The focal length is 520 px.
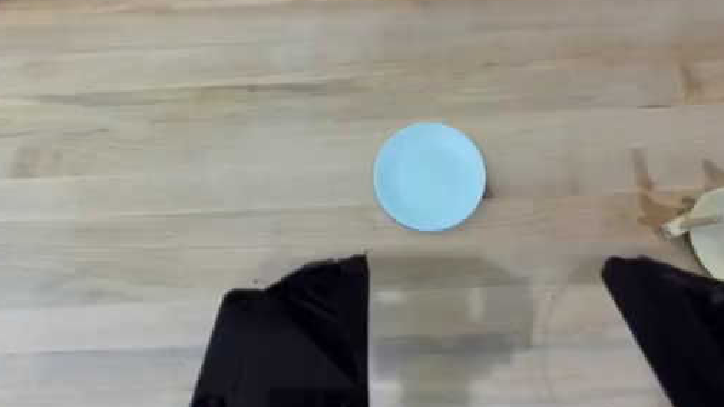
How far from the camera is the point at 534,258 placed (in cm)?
53.1

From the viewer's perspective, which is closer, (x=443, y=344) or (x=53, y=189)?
(x=443, y=344)

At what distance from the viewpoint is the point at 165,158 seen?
0.561 meters

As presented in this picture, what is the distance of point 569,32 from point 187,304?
497 mm

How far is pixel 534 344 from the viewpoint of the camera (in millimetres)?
517

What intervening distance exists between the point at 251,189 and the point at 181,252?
0.098m

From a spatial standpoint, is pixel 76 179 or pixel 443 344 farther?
pixel 76 179

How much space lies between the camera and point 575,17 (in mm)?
571

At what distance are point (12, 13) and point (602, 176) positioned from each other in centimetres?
66.6

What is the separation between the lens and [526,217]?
53.8cm

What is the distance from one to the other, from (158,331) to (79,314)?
3.33 inches

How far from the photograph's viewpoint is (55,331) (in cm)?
53.5

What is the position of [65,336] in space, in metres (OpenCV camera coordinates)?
(-0.305, 0.137, 0.534)

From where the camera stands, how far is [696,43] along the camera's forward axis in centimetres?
56.2

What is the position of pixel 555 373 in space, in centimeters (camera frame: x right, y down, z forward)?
(19.4, 17.0, 51.2)

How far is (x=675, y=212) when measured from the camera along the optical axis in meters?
0.533

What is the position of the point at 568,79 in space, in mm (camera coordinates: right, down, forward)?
(220, -131, 560)

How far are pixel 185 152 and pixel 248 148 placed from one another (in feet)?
0.221

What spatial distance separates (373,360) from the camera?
518 millimetres

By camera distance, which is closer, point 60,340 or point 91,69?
point 60,340

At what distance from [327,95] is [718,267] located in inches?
16.83
